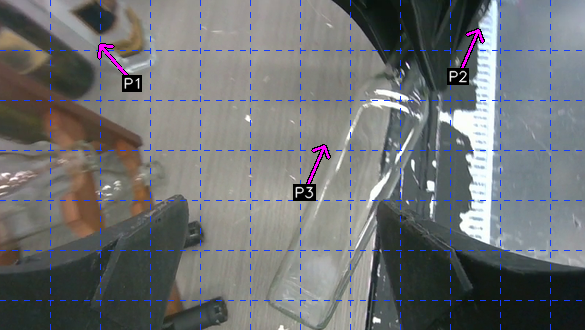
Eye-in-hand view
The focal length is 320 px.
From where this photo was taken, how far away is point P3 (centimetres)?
That's 42.9 cm.
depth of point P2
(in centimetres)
It's roughly 44.0 cm from the lens.
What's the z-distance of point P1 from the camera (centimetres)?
40.4 cm from the camera.
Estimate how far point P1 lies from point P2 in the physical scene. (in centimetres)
Best guess: 51.4 cm.
